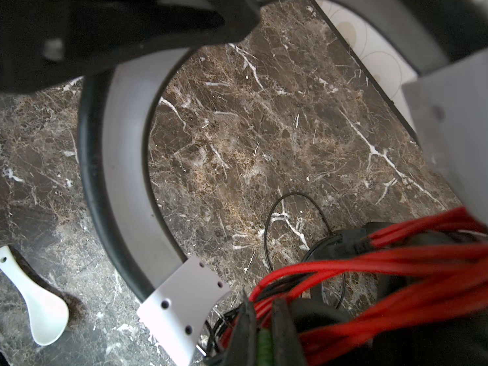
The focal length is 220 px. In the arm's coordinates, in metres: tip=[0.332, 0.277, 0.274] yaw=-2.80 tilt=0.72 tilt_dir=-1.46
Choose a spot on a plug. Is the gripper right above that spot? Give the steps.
Plug: at (265, 349)
Spot straight below the gripper: (262, 311)
Error right in the picture ≈ -0.004 m
Error up in the picture ≈ -0.003 m
Picture right, in the arm's axes = (cos(yaw), sin(yaw)) = (cos(-2.80), sin(-2.80)) = (-0.942, -0.335)
Picture up, in the arm's axes = (-sin(yaw), cos(yaw)) = (0.335, -0.942)
Move = error right × picture right + error up × picture up = -0.004 × (-0.942, -0.335) + (-0.003) × (0.335, -0.942) = (0.003, 0.004) m
Target = tip + move = (0.332, 0.277) + (0.003, 0.004) = (0.335, 0.281) m
Distance to move = √(0.003² + 0.004²) = 0.005 m
Lined up (within 0.02 m)? 0.005 < 0.02, so yes
